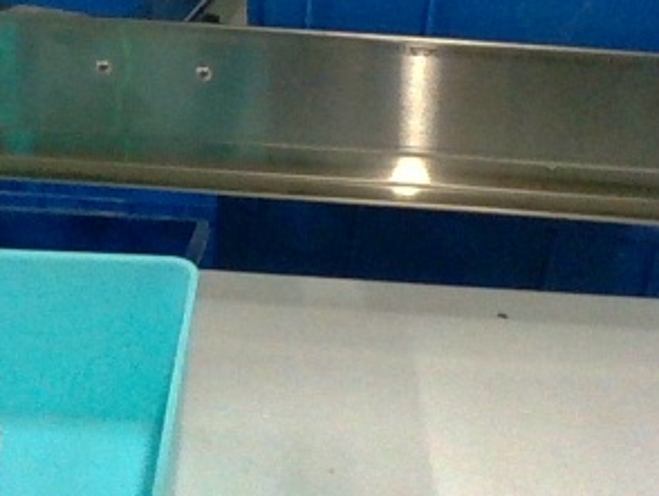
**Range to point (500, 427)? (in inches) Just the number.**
19.3

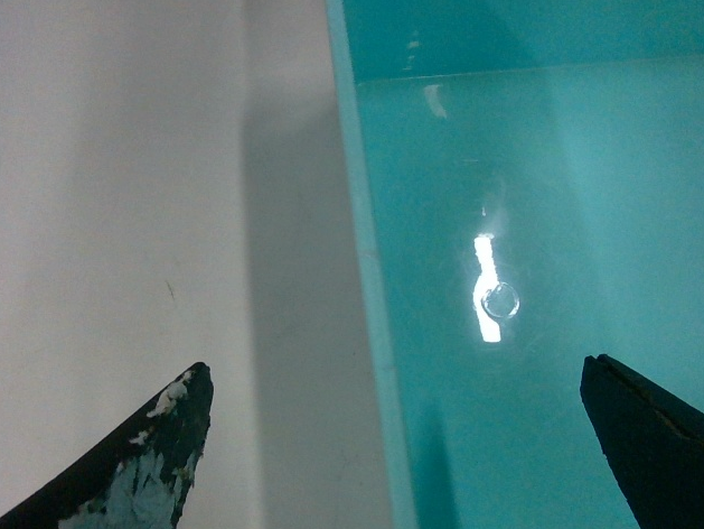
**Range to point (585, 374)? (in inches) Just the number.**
3.8

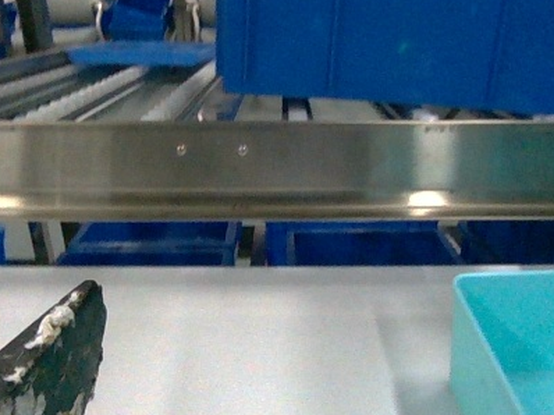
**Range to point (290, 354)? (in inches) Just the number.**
19.9

